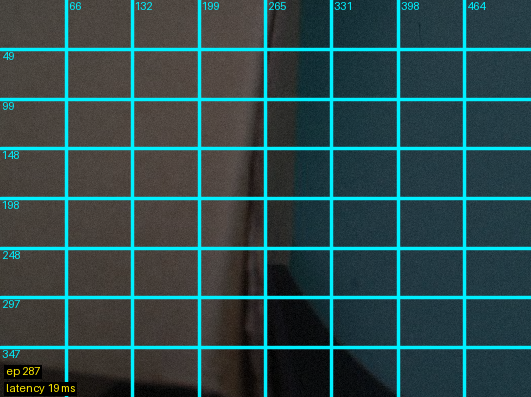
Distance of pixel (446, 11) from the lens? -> Approximately 298 mm.
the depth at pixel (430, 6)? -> Approximately 302 mm.
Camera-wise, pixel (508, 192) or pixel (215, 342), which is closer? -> Pixel (215, 342).
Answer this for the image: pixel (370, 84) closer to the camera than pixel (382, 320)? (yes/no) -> No.
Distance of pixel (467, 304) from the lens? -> Approximately 230 mm.
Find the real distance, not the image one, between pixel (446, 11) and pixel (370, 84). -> Approximately 66 mm.
